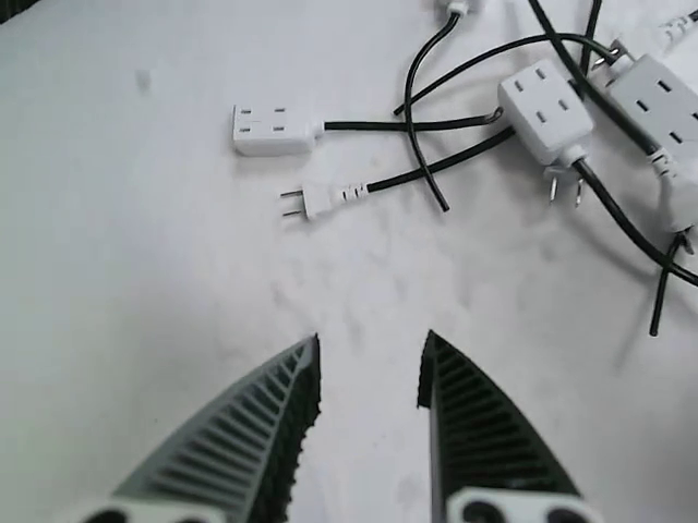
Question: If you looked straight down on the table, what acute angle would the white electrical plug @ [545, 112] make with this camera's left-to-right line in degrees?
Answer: 65

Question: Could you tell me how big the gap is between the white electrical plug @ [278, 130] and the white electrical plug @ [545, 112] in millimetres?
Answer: 102

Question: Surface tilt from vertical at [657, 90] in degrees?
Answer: 82

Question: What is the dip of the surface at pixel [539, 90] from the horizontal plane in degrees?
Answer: 9

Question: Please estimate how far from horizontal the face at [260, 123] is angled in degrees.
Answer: 7

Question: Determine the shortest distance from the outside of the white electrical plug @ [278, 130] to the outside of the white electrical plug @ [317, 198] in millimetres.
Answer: 20

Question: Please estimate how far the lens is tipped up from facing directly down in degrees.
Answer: 19

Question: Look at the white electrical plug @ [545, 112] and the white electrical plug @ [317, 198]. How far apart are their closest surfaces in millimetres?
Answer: 84

